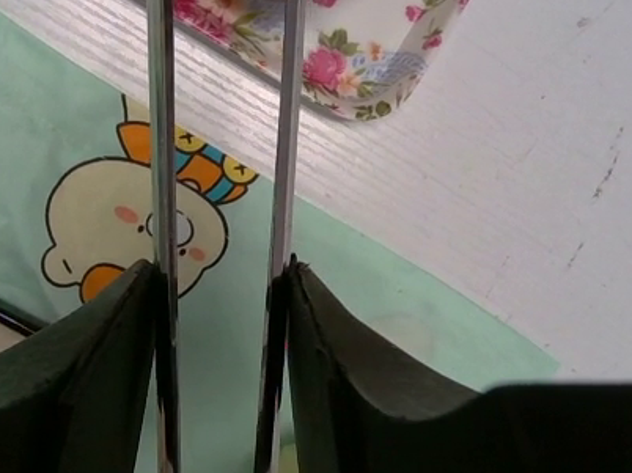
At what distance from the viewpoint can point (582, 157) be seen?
0.282m

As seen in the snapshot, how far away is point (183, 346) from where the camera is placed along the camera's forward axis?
10.18 inches

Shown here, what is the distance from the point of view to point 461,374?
0.943 feet

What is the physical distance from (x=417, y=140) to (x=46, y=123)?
15.2 cm

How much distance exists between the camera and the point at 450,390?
7.8 centimetres

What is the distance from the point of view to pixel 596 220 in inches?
11.36

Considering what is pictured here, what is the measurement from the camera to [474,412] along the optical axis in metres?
0.039

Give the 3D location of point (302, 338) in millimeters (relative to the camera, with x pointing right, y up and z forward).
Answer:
(-3, -18, 109)

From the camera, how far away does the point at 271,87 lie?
0.812 feet

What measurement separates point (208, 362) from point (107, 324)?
0.168 m

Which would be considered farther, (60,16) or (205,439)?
(205,439)

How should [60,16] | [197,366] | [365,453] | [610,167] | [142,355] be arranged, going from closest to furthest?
[365,453] < [142,355] < [60,16] < [197,366] < [610,167]

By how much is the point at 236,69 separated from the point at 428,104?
0.082 m

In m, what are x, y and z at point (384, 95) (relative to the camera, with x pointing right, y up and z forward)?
(0.027, 0.056, 0.246)

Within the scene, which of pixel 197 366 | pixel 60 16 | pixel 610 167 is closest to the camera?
pixel 60 16

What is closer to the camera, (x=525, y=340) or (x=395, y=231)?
(x=395, y=231)

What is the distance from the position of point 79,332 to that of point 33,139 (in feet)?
0.536

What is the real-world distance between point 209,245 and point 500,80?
0.464ft

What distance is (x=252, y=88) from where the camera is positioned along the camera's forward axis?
246 mm

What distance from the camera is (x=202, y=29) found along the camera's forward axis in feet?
0.728

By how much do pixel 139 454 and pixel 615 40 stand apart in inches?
10.70

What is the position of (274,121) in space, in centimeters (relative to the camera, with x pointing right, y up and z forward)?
(-1.7, 4.7, 25.0)

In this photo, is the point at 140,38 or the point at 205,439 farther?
the point at 205,439
